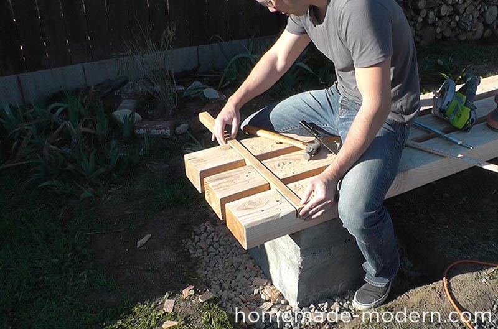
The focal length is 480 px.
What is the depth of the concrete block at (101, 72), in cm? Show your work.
Opposite edges: (84, 75), (120, 68)
Actual size ≈ 34.3 cm
Size in pixels = √((120 - 84)² + (75 - 68)²) = 37 px
Distance from the camera = focal length · actual size / size in pixels = 480 · 34.3 / 37 = 445.0 cm
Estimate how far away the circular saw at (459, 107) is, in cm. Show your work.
Opposite edges: (468, 77), (468, 131)
Actual size ≈ 29.4 cm
Size in pixels = 131 - 77 = 54 px
Distance from the camera = focal length · actual size / size in pixels = 480 · 29.4 / 54 = 261.3 cm
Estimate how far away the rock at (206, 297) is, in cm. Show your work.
Opposite edges: (198, 301), (215, 294)
Actual size ≈ 9.3 cm
Size in pixels = √((215 - 198)² + (301 - 294)²) = 18 px
Distance from the camera = focal length · actual size / size in pixels = 480 · 9.3 / 18 = 248.0 cm
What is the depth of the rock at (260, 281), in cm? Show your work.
Opposite edges: (252, 280), (267, 282)
Actual size ≈ 8.3 cm
Size in pixels = √((267 - 252)² + (282 - 280)²) = 15 px
Distance from the camera = focal length · actual size / size in pixels = 480 · 8.3 / 15 = 265.6 cm
